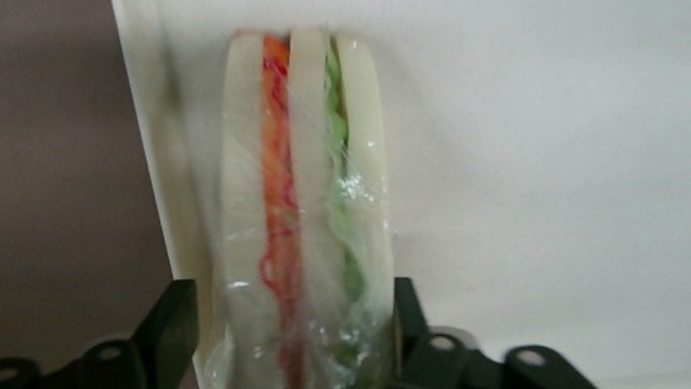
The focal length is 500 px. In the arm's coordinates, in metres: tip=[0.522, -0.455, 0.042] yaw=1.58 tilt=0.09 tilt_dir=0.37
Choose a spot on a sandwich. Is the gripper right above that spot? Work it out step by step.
Sandwich: at (300, 229)
Where the gripper would land: (322, 291)
Gap right in the image: about -0.005 m
Gap up in the image: about 0.030 m
Image right, in the arm's axes = (cos(yaw), sin(yaw)) = (cos(1.58), sin(1.58)) = (-0.009, 1.000)
Image up, in the arm's axes = (-sin(yaw), cos(yaw)) = (-1.000, -0.009)
Move = gap right * image right + gap up * image up = -0.005 * (-0.009, 1.000) + 0.030 * (-1.000, -0.009) = (-0.030, -0.005) m
Goal = tip + move = (0.522, -0.455) + (-0.030, -0.005) = (0.492, -0.460) m
Distance to move = sqrt((-0.030)^2 + (-0.005)^2) = 0.030 m
Lined up (within 0.02 m)? 0.030 >= 0.02, so no
